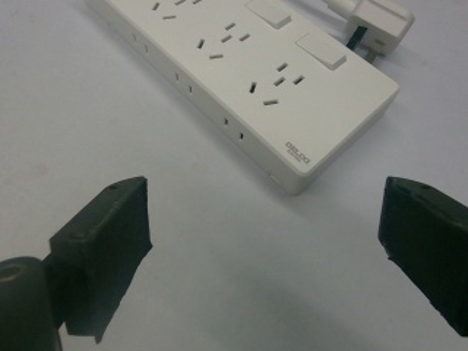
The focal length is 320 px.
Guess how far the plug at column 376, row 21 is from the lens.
7.6 in

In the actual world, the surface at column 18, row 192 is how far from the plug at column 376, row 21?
9.1 in

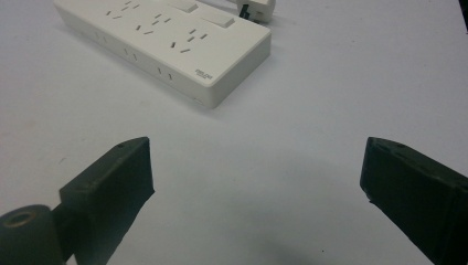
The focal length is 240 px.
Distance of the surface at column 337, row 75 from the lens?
8.2 in

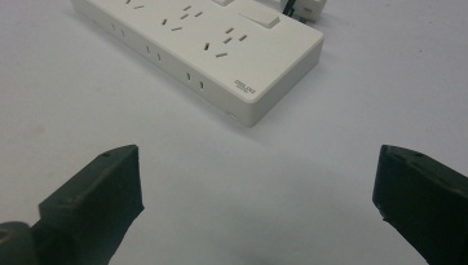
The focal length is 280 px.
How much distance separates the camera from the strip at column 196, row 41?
7.9 in

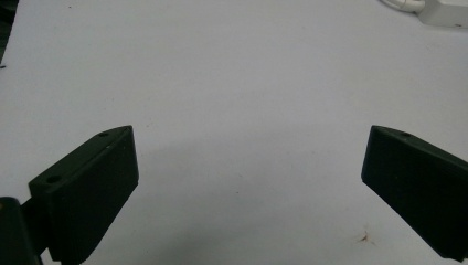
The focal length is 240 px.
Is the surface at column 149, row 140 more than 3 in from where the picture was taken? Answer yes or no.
yes

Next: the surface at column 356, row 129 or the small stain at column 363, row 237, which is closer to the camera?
the small stain at column 363, row 237

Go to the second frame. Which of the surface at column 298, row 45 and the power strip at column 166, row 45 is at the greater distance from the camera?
the surface at column 298, row 45

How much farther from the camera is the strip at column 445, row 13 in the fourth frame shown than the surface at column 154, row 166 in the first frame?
3.2 in

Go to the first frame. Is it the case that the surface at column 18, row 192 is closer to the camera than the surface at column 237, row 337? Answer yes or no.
no

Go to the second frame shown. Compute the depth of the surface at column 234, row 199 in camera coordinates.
5.8 in

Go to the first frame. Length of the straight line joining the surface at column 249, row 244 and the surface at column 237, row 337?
1.7 in

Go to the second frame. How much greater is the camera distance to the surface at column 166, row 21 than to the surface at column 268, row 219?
3.1 in

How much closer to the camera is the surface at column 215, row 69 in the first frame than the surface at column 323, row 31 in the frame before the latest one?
2.5 in

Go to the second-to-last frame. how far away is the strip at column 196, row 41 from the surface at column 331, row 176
5.1 in

